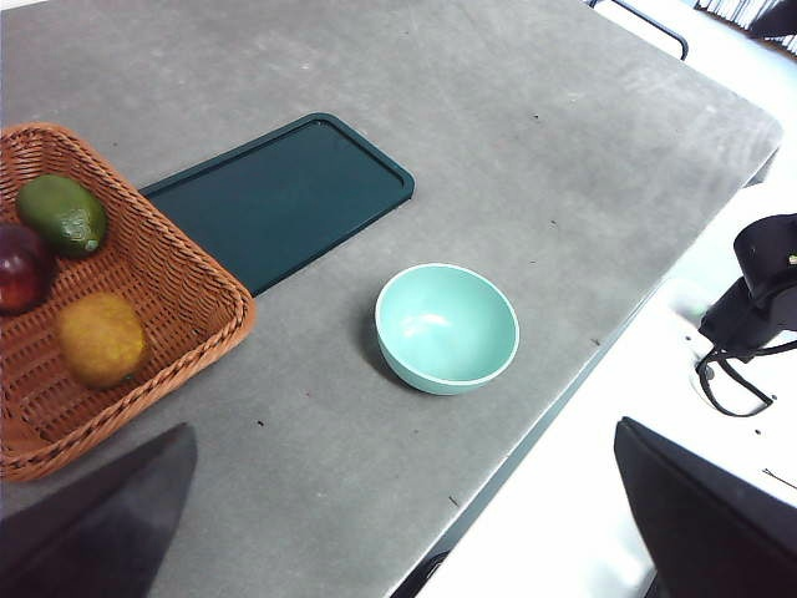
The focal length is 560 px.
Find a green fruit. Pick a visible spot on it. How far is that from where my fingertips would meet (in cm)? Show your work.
Where the fingertips would meet: pixel (412, 435), depth: about 12.3 cm
Green fruit: pixel (54, 204), depth: about 44.8 cm
Forward = object depth - fingertip depth = 44.8 - 12.3 = 32.5 cm
Right of the fingertips: about -28.0 cm
Down from the fingertips: about -10.4 cm
Total distance = sqrt(forward^2 + right^2 + down^2) = sqrt(32.5^2 + (-28.0)^2 + (-10.4)^2) = 44.1 cm
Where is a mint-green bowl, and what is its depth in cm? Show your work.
Pixel: (446, 327)
Edges: (431, 264), (463, 391)
Span in pixels = sqrt((463 - 431)^2 + (391 - 264)^2) = 131 px
True span: about 11.5 cm
Depth = focal length * true span / span in pixels = 560 * 11.5 / 131 = 49.2 cm
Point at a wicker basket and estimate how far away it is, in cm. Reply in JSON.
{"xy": [194, 310], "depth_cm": 45.8}
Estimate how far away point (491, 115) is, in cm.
75.5
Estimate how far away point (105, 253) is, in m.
0.491
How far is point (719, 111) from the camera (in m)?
0.873
